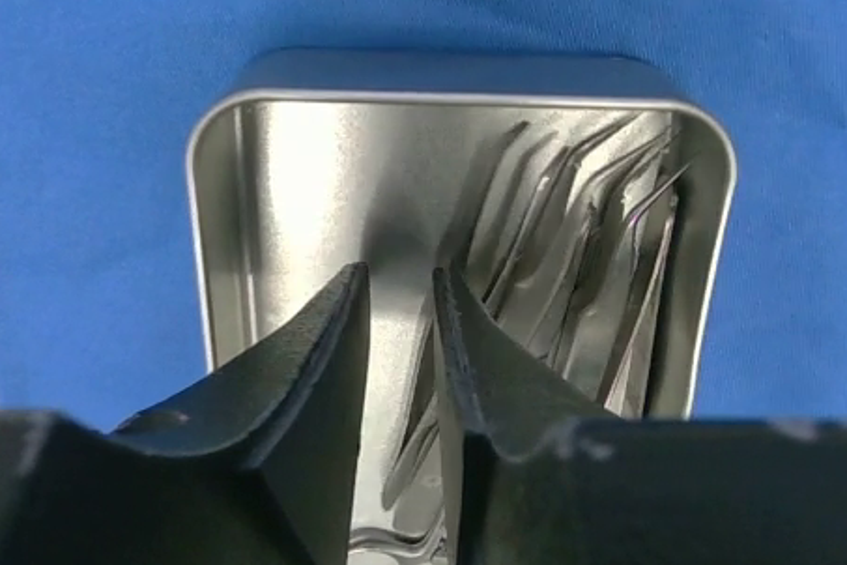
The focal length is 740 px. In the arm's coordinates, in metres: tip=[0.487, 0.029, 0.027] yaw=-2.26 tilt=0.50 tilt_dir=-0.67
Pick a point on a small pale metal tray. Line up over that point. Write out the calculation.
Small pale metal tray: pixel (339, 158)
Going straight down, the gripper lands at: (404, 269)
Error right in the picture ≈ -0.013 m
Error up in the picture ≈ 0.025 m
Picture right, in the arm's axes = (cos(yaw), sin(yaw)) = (cos(-2.26), sin(-2.26)) = (-0.636, -0.772)
Picture up, in the arm's axes = (-sin(yaw), cos(yaw)) = (0.772, -0.636)
Move = error right × picture right + error up × picture up = -0.013 × (-0.636, -0.772) + 0.025 × (0.772, -0.636) = (0.028, -0.006) m
Target = tip + move = (0.487, 0.029) + (0.028, -0.006) = (0.515, 0.023) m
Length of the move = √(0.028² + (-0.006)²) = 0.029 m
Lined up already (within 0.02 m)? 0.029 ≥ 0.02, so no
